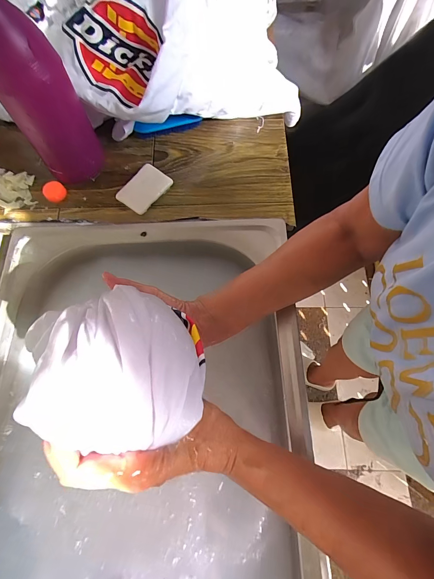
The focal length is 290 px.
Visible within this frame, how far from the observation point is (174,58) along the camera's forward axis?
1.237ft

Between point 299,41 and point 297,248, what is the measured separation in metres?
0.90

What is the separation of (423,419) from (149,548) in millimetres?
313

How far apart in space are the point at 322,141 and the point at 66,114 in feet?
2.01

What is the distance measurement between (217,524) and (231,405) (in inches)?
5.07

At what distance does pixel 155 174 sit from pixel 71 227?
14.9 centimetres

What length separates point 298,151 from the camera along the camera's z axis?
773mm

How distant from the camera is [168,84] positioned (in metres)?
0.38

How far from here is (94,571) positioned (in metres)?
0.32

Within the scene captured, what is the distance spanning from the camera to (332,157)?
77.4 centimetres

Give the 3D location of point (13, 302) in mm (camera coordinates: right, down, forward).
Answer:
(-276, 18, 397)

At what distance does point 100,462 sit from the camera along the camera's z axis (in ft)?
0.60

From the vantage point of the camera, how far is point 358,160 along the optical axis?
772 mm

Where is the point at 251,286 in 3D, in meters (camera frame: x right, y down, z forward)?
(0.040, -0.004, 0.334)

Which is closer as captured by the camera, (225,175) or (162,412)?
(162,412)

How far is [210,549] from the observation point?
32.0cm

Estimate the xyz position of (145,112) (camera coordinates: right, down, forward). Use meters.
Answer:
(-0.096, -0.238, 0.395)

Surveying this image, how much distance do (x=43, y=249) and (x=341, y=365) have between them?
2.726ft

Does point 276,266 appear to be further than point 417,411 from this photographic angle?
Yes

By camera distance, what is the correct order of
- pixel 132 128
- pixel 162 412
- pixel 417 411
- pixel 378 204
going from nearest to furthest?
1. pixel 162 412
2. pixel 417 411
3. pixel 378 204
4. pixel 132 128

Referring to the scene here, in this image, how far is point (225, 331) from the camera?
13.44 inches

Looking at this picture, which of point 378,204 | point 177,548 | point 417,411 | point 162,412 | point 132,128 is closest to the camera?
point 162,412

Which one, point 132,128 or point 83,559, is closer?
point 83,559
